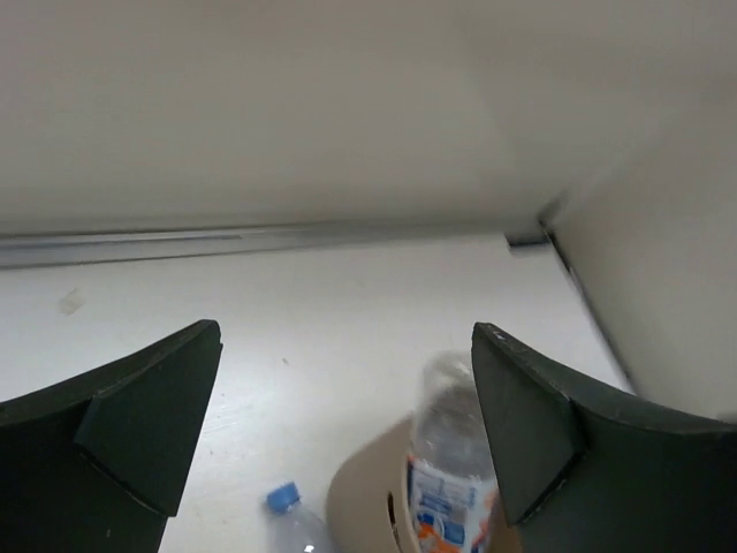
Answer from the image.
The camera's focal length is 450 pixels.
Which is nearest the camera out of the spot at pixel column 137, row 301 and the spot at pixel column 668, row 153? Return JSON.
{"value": "spot at pixel column 137, row 301"}
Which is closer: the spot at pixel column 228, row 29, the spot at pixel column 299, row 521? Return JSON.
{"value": "spot at pixel column 228, row 29"}
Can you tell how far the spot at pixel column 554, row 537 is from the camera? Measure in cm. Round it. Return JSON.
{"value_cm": 9}
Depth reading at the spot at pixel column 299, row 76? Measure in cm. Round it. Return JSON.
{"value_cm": 47}
